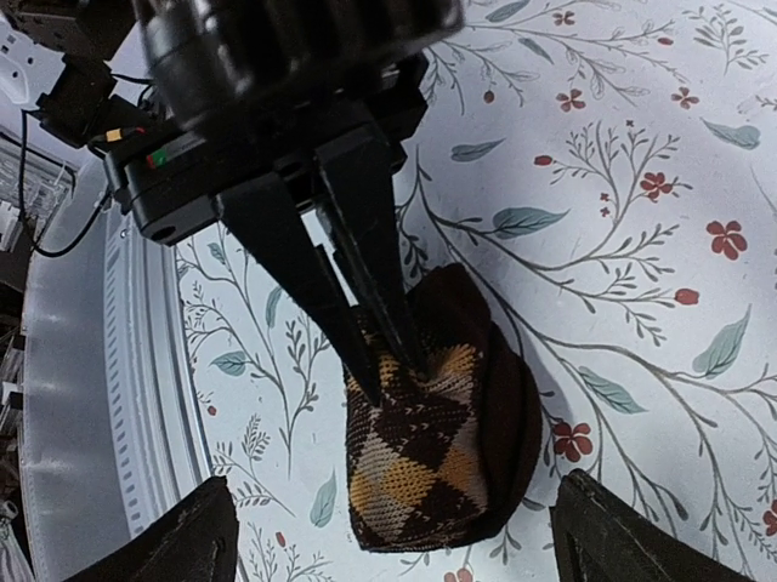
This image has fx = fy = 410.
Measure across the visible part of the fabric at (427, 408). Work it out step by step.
Physical size ≈ 6.5 cm
Endpoints: (347, 408), (538, 408)
Apparent size = 538 - 347 = 191 px
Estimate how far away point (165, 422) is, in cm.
24.4
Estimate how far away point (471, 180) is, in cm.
18.0
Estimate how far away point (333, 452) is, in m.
0.18
